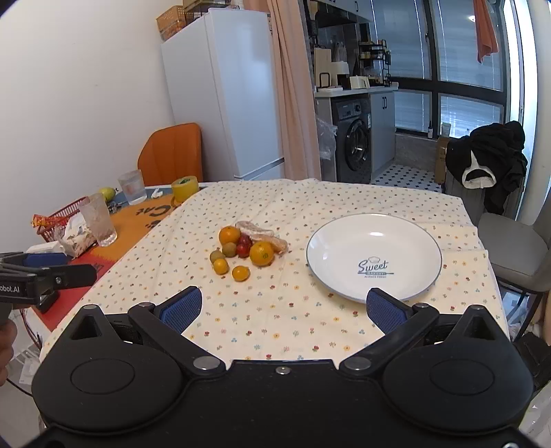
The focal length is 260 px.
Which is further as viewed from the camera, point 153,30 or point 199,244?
point 153,30

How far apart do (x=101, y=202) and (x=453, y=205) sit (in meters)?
0.836

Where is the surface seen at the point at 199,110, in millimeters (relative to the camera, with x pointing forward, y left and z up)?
(1143, 417, 590)

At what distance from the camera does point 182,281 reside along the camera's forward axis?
406 mm

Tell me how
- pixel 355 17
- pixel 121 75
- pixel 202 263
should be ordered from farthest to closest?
pixel 355 17
pixel 121 75
pixel 202 263

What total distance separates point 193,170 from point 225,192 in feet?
1.867

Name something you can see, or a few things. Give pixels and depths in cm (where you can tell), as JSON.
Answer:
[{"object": "grey chair", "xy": [517, 252]}, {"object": "red basket", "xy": [62, 222], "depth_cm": 54.6}, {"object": "white plate", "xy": [344, 241], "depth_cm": 42.2}]

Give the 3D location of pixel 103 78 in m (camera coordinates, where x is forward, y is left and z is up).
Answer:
(0.943, 0.960, 0.799)

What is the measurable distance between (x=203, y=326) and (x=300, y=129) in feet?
4.023

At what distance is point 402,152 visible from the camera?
2.552 metres

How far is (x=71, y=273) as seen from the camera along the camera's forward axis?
0.495 feet

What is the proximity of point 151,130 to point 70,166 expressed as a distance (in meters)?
0.522

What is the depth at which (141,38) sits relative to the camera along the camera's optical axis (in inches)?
39.30

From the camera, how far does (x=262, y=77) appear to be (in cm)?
111.8

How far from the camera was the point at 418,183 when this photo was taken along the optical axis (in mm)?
2187

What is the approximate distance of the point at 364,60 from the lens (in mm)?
2293

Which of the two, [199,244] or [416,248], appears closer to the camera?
[416,248]

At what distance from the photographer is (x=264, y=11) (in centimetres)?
100.7
